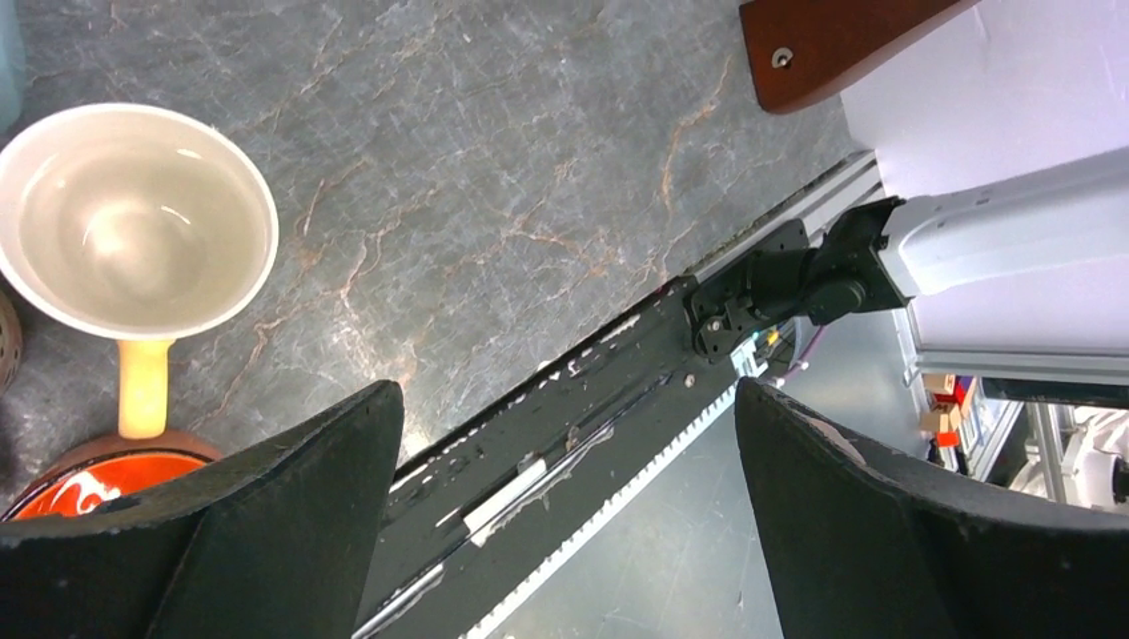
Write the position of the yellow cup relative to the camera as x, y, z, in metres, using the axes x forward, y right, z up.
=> [0.268, -0.204, 0.050]
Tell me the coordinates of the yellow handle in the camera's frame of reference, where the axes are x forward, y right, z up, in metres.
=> [0.201, -0.152, -0.025]
